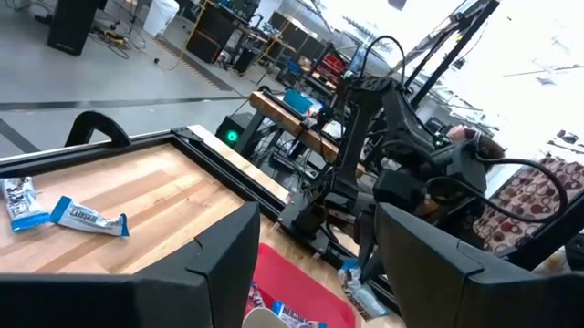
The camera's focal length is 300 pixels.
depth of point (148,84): 315 centimetres
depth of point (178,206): 52 centimetres
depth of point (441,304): 7 centimetres
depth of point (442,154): 40 centimetres
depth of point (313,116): 193 centimetres
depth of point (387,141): 49 centimetres
